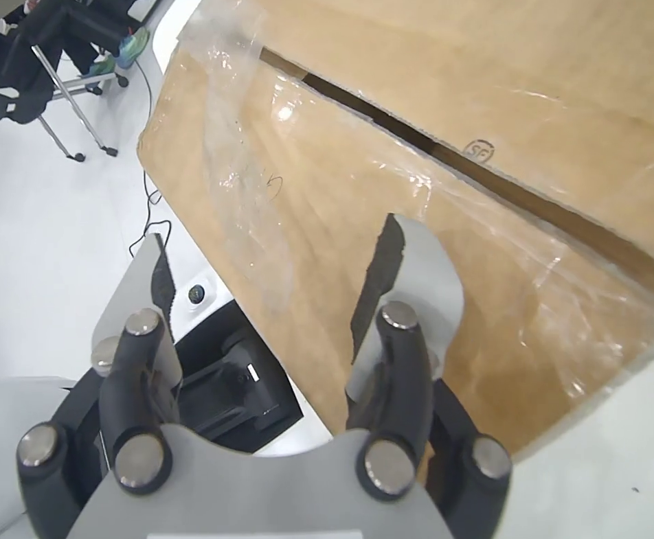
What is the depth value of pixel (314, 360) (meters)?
0.160

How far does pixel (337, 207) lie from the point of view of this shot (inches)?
6.3

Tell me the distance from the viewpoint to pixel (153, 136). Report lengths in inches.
9.3

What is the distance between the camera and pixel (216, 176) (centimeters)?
19.8

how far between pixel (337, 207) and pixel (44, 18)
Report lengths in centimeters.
196.8

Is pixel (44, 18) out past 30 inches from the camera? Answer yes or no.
Yes

